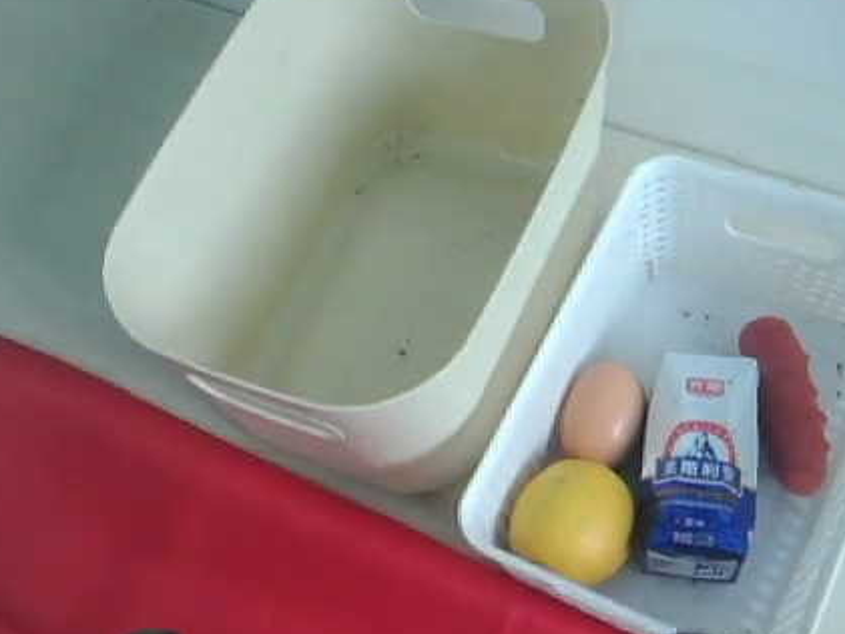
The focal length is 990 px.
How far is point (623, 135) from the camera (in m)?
0.586
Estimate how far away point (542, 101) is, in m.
0.539
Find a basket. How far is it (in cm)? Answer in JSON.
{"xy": [707, 247], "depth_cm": 51.2}
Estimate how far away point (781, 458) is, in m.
0.471
